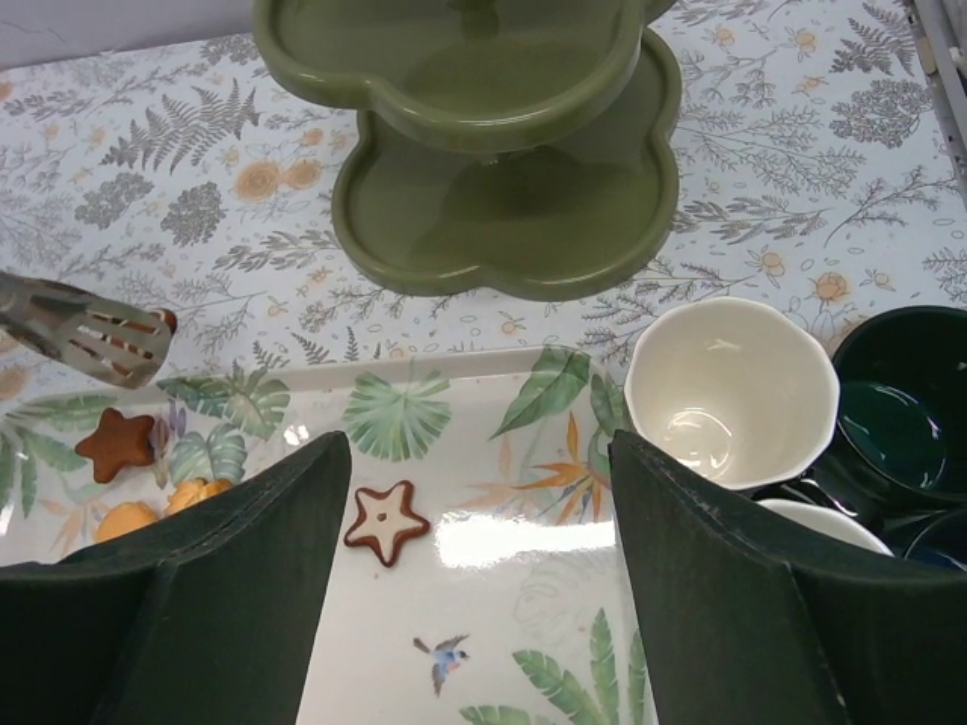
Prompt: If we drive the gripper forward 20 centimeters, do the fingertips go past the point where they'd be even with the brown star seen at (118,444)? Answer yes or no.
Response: Yes

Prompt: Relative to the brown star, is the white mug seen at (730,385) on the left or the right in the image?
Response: Right

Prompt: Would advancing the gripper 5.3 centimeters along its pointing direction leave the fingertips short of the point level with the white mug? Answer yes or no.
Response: Yes

